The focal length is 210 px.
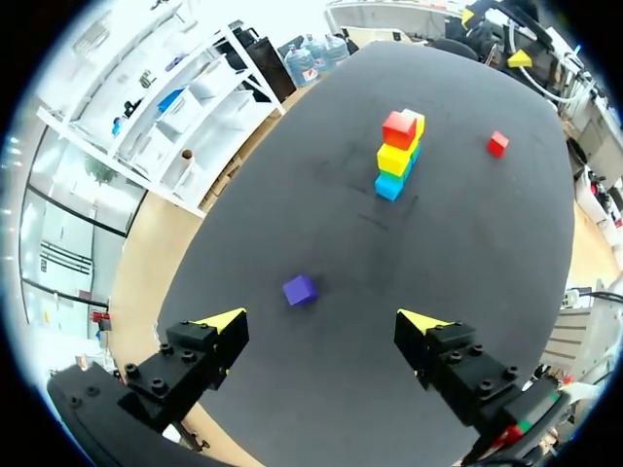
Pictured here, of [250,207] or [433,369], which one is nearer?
[433,369]

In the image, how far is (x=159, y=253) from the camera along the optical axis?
1.623m

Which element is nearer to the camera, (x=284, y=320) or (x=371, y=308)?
(x=371, y=308)

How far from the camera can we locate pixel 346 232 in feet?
0.954

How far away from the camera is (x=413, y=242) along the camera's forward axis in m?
0.256

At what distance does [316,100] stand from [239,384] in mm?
608

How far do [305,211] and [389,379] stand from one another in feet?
0.914

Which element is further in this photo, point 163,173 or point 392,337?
point 163,173

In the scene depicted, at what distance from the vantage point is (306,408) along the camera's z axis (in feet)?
0.740

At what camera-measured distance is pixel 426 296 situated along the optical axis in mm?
230

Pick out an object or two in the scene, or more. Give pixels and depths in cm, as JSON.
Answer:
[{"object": "purple cube", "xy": [299, 289], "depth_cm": 25.5}]

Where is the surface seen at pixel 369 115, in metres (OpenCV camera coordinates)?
(0.096, -0.242, 0.345)

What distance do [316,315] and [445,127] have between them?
15.37 inches

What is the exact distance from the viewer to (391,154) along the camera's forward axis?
8.05 inches

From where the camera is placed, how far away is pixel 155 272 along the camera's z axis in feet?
5.162

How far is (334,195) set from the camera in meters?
0.314

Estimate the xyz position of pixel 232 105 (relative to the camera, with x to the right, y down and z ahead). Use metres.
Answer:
(-0.713, -1.067, 1.288)

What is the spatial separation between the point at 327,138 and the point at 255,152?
0.540 ft
